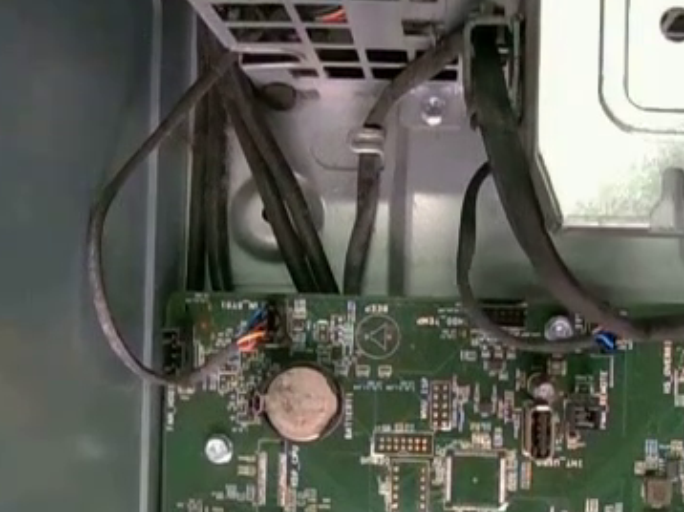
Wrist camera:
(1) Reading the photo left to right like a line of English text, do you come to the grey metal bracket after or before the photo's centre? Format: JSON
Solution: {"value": "after"}
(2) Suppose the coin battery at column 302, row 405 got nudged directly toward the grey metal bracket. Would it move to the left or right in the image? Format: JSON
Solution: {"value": "right"}
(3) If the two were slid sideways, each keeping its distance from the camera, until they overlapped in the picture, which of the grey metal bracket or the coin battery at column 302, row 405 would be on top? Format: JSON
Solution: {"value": "the grey metal bracket"}
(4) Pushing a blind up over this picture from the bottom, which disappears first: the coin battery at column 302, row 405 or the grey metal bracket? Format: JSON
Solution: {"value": "the coin battery"}
